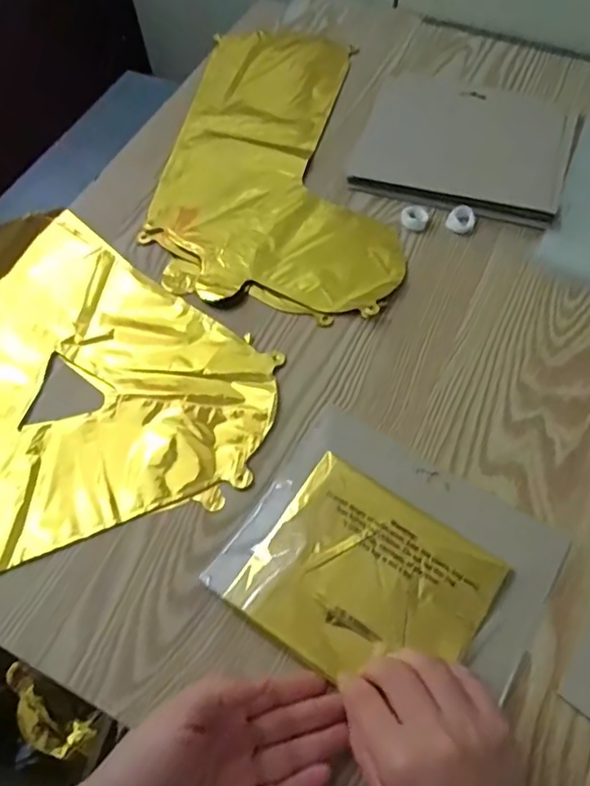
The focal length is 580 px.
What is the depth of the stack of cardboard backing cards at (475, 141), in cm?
58.0
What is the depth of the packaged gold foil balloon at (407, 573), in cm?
38.1
